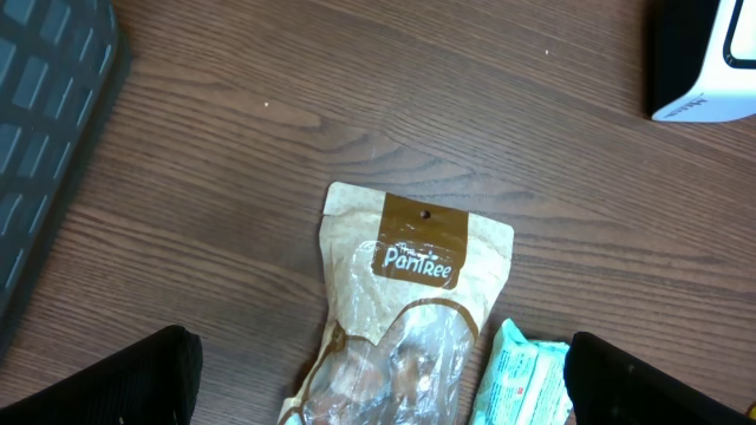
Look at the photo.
Of the snack bag located at (418,255) and the teal packet located at (523,399), which is nearer to your fingertips? Tell me briefly.
Answer: Closest is the snack bag.
